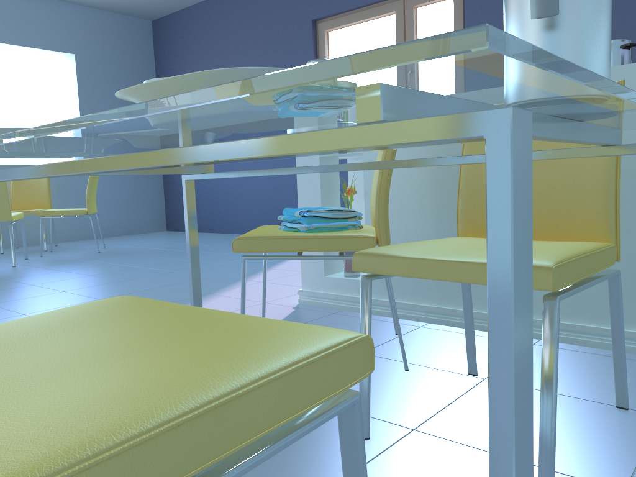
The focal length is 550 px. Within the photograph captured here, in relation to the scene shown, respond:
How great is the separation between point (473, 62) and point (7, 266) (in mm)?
4468

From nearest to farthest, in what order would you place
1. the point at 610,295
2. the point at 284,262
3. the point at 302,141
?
the point at 302,141 < the point at 610,295 < the point at 284,262

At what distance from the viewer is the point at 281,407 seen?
16.2 inches

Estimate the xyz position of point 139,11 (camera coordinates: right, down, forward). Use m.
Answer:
(-2.00, -2.54, 6.15)

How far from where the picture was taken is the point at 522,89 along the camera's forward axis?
40cm

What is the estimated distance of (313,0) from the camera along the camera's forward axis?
4935mm

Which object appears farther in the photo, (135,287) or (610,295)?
(135,287)

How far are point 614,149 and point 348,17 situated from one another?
4.32 meters

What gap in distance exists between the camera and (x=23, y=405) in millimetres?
376

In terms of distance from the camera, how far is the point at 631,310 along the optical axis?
1.55 metres

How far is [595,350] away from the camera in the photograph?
5.22 feet

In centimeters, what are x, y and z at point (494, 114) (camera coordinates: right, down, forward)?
(10, -7, 30)

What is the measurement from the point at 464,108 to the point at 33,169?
53cm

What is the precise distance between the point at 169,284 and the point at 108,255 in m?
1.72

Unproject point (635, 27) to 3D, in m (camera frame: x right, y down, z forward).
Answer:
(1.94, -1.29, 3.36)

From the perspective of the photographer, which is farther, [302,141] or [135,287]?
[135,287]

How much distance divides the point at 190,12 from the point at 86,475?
21.1ft

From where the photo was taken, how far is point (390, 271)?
39.9 inches

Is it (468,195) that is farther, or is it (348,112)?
(468,195)

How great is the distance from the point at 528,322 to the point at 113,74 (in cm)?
661

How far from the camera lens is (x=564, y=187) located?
46.2 inches

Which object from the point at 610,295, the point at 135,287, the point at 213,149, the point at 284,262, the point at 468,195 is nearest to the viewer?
the point at 213,149

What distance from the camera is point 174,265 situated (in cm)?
372
